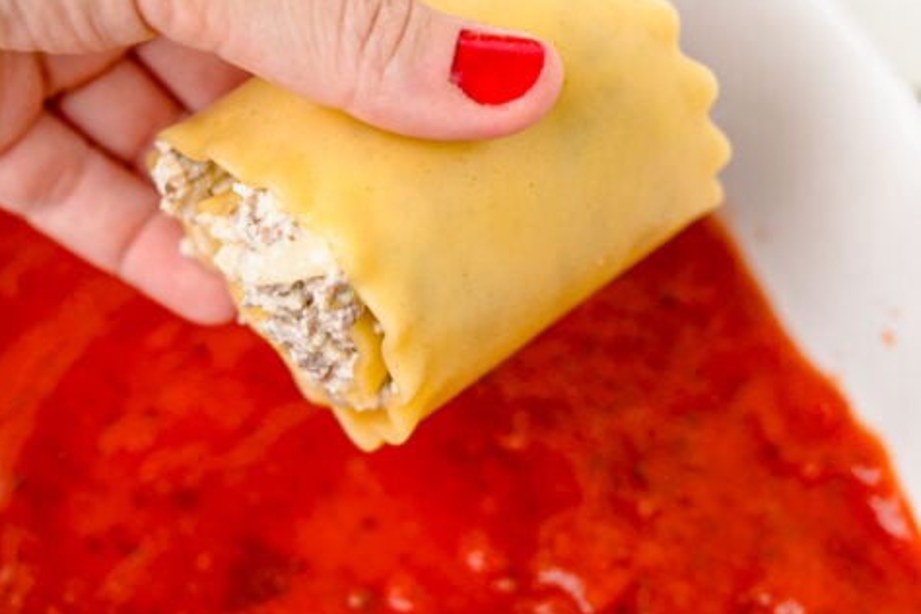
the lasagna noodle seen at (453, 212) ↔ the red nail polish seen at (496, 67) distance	21 millimetres
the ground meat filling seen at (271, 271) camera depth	284 millimetres
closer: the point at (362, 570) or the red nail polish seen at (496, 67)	the red nail polish seen at (496, 67)
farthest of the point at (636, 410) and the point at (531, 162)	the point at (636, 410)
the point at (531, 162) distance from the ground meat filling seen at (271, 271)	36 millimetres
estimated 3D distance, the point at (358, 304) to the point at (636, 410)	66 millimetres
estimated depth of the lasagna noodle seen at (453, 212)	285 millimetres
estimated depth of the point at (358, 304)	286 millimetres
